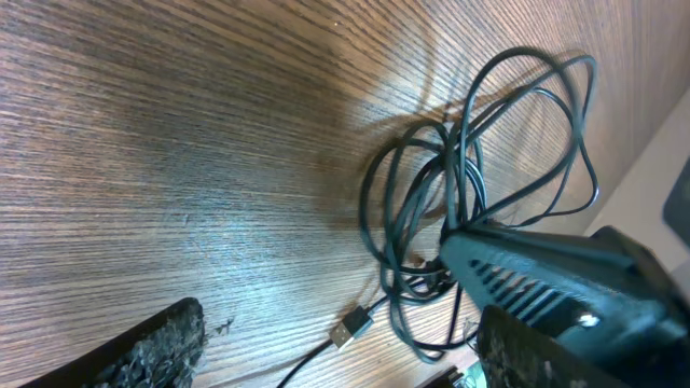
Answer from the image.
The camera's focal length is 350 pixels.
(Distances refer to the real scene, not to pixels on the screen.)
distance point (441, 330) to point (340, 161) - 328 millimeters.
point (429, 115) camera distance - 176 millimeters.
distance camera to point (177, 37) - 88 millimeters.
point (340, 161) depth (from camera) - 150 millimeters.
